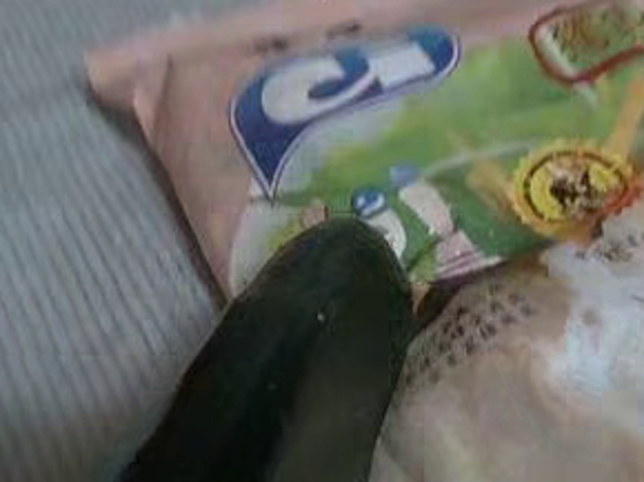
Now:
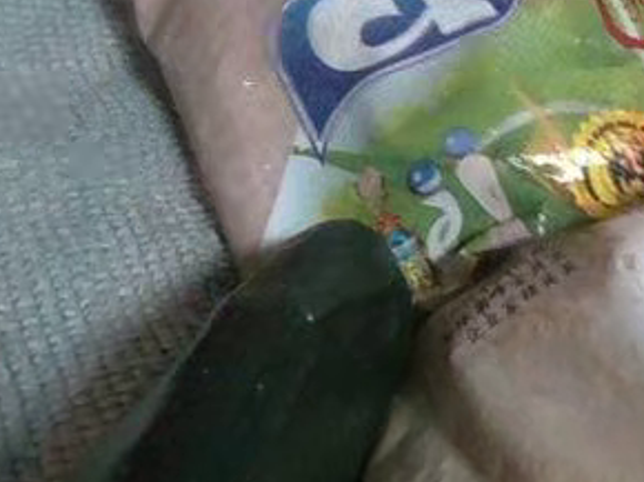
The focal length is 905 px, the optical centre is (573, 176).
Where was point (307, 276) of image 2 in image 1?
on the gripper
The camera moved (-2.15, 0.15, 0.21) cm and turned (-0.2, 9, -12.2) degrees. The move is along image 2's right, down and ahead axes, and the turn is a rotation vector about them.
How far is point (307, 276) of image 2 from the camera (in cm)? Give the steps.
Same point in image 1: it moves with the camera, so can't triangulate
Depth ≈ 8.3 cm
